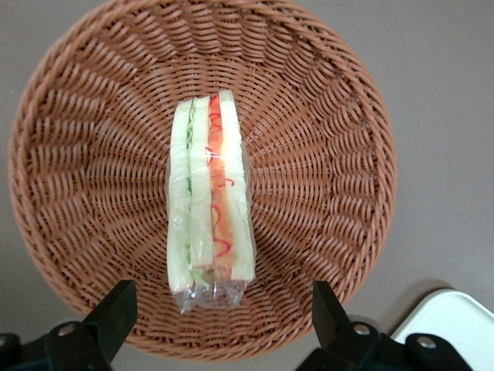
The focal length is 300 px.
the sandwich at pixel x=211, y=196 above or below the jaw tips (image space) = above
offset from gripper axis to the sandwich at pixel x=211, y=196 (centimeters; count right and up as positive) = [-1.0, 4.5]
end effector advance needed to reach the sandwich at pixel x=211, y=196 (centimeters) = 2.2
